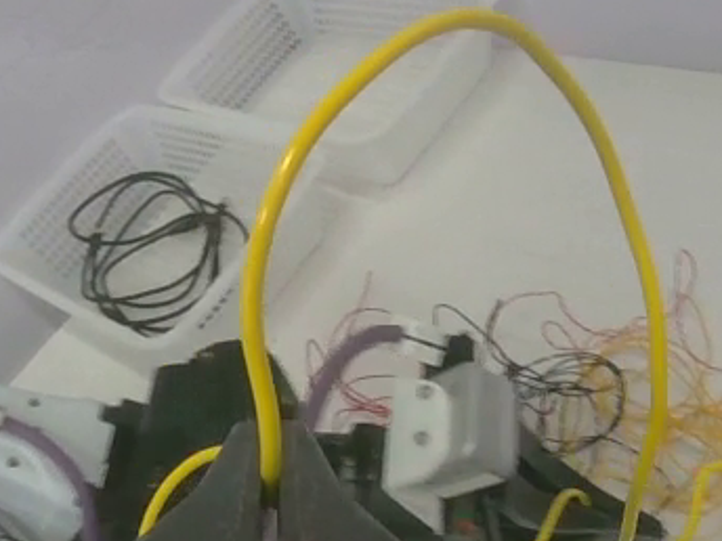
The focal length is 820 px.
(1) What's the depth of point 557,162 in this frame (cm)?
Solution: approximately 84.0 centimetres
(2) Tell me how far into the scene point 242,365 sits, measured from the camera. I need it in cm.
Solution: approximately 36.4 centimetres
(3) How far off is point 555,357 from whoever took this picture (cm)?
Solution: approximately 69.3 centimetres
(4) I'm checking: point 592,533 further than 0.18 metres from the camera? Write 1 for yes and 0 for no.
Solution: 1
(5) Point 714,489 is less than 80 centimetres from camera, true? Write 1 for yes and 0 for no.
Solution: 1
